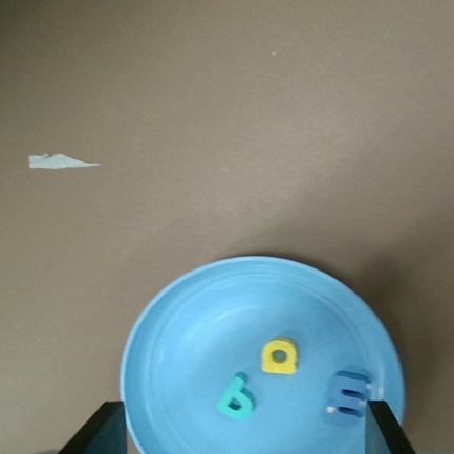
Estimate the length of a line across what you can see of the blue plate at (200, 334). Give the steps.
True span ≈ 19.5 cm
Edge pixels: (121, 380), (402, 380)
Span in the image = 402 − 121 = 281 px
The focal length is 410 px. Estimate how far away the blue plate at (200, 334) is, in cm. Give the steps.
Depth = focal length × true span / span in the image = 410 × 19.5 / 281 = 28.5 cm
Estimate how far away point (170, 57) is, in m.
0.280
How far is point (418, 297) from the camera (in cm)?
28.5
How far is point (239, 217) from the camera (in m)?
0.290
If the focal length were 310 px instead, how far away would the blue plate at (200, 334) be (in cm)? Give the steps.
Depth = focal length × true span / span in the image = 310 × 19.5 / 281 = 21.5 cm
